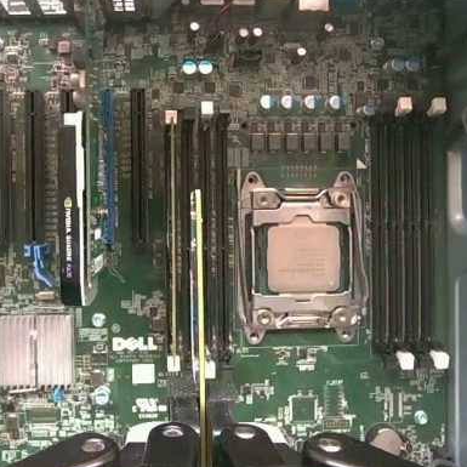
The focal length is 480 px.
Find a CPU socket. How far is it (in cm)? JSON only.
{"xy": [301, 272], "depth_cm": 28.3}
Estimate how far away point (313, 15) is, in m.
0.268
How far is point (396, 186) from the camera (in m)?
0.290
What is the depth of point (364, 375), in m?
0.291
